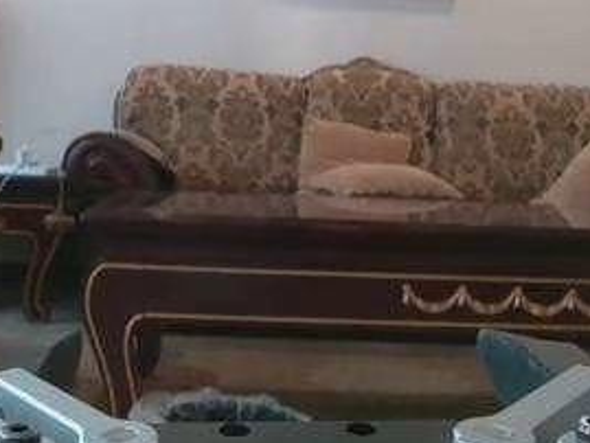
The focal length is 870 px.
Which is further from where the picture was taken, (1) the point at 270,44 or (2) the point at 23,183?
(1) the point at 270,44

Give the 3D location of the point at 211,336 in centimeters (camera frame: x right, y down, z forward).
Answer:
(-26.1, 35.2, 269.9)

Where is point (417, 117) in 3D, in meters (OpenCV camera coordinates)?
(0.499, -0.431, 3.566)

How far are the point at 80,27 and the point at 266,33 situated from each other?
0.815 metres

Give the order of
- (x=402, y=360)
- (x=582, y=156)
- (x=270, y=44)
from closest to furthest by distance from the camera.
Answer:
(x=402, y=360), (x=582, y=156), (x=270, y=44)

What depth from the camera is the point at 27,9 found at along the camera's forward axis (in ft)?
11.903

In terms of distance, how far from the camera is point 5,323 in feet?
9.485

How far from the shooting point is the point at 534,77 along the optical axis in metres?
3.889

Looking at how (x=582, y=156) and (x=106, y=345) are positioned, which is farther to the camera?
(x=582, y=156)

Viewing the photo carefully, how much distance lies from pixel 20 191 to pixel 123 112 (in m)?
0.676

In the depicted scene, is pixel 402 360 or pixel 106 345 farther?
pixel 402 360

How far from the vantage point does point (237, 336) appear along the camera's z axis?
2767mm

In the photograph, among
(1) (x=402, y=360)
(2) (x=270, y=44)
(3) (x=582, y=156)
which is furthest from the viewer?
(2) (x=270, y=44)

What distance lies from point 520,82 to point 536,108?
1.126 ft

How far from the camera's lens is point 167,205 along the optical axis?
182.2 centimetres

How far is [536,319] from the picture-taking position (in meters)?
1.748

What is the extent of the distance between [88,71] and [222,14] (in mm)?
636

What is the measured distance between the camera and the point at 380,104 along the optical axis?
139.61 inches

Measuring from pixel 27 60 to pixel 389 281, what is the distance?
8.192 feet

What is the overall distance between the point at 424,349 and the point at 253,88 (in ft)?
4.145

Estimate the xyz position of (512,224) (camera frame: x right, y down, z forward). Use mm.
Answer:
(416, 4, 1706)

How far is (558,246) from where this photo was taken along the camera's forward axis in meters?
1.719

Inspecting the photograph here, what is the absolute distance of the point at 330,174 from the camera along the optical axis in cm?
308.0
